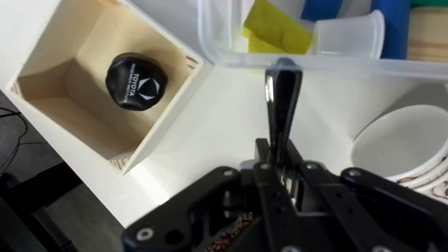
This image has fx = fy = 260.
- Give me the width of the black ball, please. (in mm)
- ~53 mm
